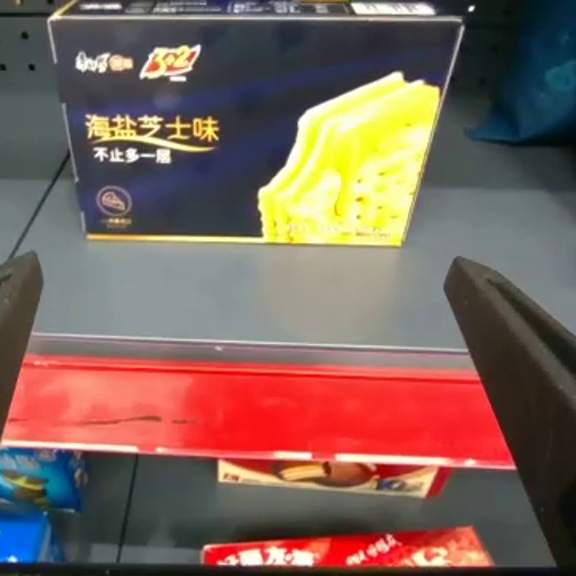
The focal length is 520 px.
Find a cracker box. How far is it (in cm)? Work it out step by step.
Position in the image: (253, 106)
Edge pixels: (66, 117), (434, 124)
Apparent size = √((434 − 66)² + (124 − 117)²) = 368 px
Actual size ≈ 16.2 cm
Depth = focal length × actual size ÷ apparent size = 520 × 16.2 ÷ 368 = 22.9 cm
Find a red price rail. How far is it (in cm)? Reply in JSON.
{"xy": [250, 408], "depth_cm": 21.6}
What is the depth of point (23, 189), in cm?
31.4
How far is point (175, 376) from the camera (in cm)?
21.2
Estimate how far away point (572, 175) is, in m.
0.32
